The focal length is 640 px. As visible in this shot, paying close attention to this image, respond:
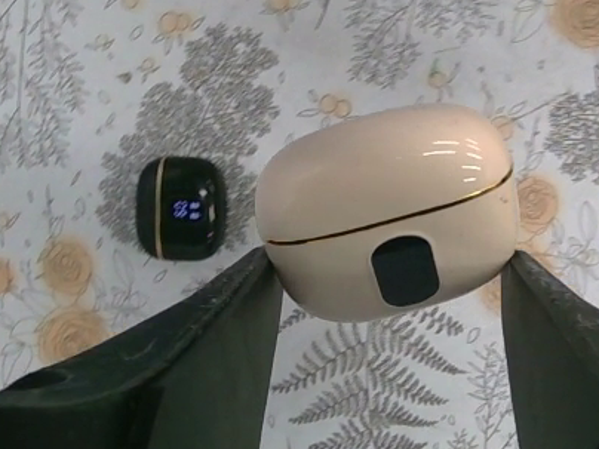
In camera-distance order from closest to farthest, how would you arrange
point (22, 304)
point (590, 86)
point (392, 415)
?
point (590, 86), point (392, 415), point (22, 304)

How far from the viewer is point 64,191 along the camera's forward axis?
36.2 cm

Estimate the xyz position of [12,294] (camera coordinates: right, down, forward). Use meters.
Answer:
(-0.151, 0.036, 0.371)

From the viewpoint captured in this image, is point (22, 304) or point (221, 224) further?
point (22, 304)

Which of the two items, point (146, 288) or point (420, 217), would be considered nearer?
point (420, 217)

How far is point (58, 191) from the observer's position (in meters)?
0.363

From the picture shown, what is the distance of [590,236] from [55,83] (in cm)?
29.5

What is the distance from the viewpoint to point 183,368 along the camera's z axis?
0.086 meters

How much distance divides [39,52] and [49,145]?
50 mm

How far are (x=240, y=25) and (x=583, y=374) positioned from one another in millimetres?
298

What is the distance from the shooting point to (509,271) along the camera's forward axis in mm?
131

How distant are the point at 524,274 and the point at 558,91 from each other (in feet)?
0.742

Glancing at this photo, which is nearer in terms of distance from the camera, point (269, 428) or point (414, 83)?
point (414, 83)

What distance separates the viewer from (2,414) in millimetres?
50

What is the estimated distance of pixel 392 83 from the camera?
0.328 m

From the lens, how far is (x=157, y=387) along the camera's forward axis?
3.06 inches

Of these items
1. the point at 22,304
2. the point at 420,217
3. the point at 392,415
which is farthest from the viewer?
the point at 22,304

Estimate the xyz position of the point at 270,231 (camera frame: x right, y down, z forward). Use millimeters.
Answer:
(-5, 1, 130)

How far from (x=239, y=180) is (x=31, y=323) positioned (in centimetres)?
13.7

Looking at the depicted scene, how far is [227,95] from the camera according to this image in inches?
13.53

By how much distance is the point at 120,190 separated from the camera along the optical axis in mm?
357

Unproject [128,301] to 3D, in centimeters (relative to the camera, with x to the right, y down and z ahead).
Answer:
(-8.9, 4.0, 36.0)
